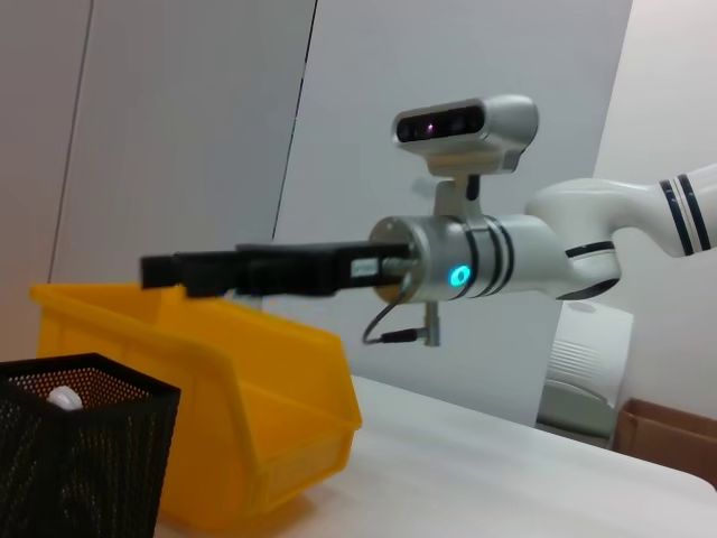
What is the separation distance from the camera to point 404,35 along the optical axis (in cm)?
90.8

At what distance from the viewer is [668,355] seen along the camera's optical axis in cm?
271.8

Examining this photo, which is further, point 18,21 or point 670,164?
point 670,164

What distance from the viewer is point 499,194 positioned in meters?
0.892

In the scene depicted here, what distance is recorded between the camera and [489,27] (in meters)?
0.879

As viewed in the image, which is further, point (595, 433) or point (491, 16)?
point (595, 433)

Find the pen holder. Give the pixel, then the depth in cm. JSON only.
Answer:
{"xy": [78, 448], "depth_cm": 31.7}

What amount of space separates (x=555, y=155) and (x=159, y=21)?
1.637 ft

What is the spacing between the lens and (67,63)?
0.558 meters

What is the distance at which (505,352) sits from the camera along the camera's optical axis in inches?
35.69

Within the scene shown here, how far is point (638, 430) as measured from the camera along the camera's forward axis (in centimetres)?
253.3

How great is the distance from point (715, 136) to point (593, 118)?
5.839 feet

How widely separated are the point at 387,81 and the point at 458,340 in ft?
1.188

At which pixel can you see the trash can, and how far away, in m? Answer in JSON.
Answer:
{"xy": [224, 381], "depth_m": 0.417}

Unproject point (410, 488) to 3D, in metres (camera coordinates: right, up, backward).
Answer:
(0.050, -0.182, -0.577)

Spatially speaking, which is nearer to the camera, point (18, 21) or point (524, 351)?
point (18, 21)

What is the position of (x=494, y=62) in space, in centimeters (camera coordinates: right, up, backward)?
(18.4, 27.0, -88.0)

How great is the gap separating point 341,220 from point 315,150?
0.104 meters

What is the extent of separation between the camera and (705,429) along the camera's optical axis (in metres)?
2.580
